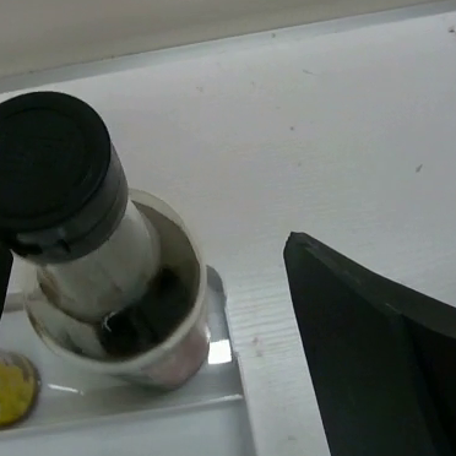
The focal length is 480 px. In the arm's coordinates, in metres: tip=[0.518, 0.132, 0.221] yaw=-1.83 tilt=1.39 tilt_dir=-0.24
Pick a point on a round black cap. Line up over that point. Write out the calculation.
Round black cap: pixel (39, 171)
Where the gripper would land: (146, 246)
Gap right in the image: about -0.013 m
Gap up in the image: about -0.006 m (as if seen from straight overhead; perspective puts the point's pixel above the landing spot)
Image right, in the arm's axes = (cos(yaw), sin(yaw)) = (cos(-1.83), sin(-1.83)) = (-0.256, -0.967)
Image up, in the arm's axes = (-sin(yaw), cos(yaw)) = (0.967, -0.256)
Move = gap right * image right + gap up * image up = -0.013 * (-0.256, -0.967) + (-0.006) * (0.967, -0.256) = (-0.002, 0.014) m
New position = tip + move = (0.518, 0.132) + (-0.002, 0.014) = (0.516, 0.146) m
Length of the move = sqrt((-0.002)^2 + 0.014^2) = 0.014 m
Already lined up (within 0.02 m)? 0.014 < 0.02, so yes
